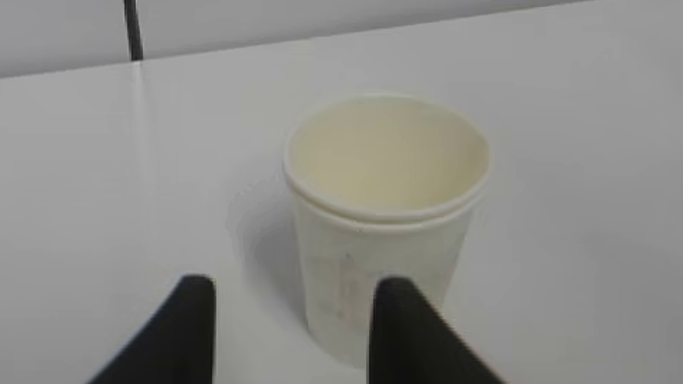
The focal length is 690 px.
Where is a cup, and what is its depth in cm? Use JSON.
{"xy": [388, 170], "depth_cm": 26.7}
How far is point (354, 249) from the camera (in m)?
0.219
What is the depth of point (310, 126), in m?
0.259
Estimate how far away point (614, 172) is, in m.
0.359
